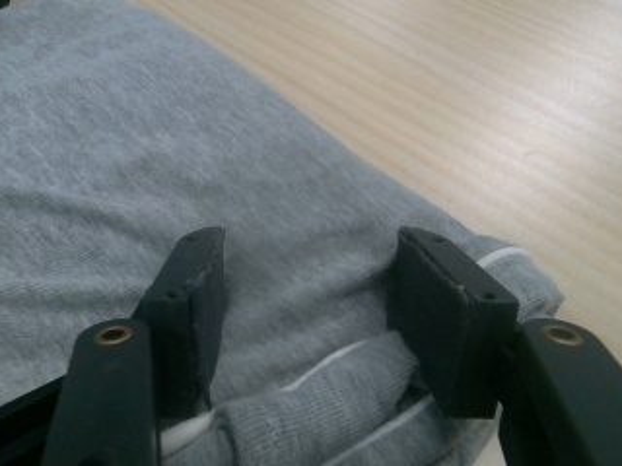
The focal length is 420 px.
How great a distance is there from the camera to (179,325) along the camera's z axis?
0.070 m

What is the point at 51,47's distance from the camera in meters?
0.162

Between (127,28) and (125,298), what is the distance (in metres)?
0.129

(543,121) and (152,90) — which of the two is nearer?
(152,90)

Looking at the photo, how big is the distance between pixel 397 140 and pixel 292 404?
11.5cm

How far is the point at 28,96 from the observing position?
14.2 centimetres

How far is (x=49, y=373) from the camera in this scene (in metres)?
0.086

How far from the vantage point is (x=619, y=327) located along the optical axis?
13.1 cm

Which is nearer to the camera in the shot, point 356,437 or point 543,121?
point 356,437

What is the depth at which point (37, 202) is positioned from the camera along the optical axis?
110mm

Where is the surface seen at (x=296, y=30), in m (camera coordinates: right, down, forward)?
(-0.007, -0.097, 0.201)

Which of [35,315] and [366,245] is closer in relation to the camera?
[35,315]

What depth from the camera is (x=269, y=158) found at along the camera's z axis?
0.459 ft

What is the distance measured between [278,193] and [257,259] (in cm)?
2.6

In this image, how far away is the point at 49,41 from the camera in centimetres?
16.3

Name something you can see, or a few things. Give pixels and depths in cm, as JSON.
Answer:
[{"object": "white drawstring", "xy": [343, 352], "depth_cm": 9.4}]

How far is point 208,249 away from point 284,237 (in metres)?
0.032

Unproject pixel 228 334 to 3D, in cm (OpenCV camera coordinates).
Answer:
(-1.9, 2.3, 9.5)
